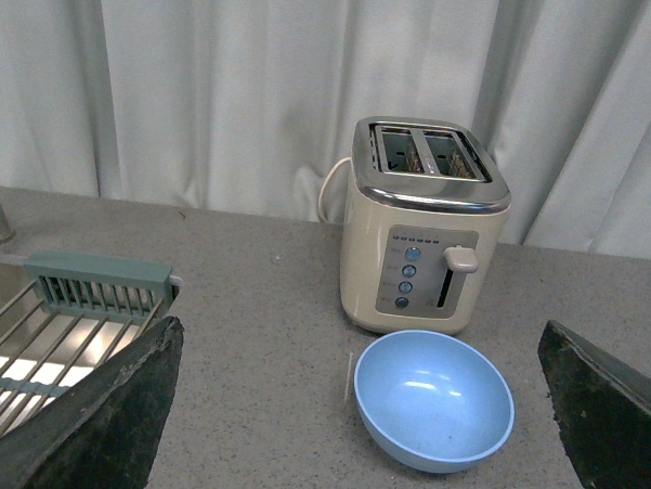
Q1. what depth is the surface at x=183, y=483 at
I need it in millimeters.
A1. 333mm

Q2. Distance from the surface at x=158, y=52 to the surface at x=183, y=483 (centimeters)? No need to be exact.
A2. 52cm

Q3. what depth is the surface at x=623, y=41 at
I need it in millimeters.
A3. 531mm

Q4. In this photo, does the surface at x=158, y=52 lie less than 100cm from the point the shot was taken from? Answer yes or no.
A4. yes

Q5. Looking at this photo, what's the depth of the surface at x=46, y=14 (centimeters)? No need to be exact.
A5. 56cm

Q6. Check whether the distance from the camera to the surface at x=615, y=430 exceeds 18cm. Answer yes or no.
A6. no

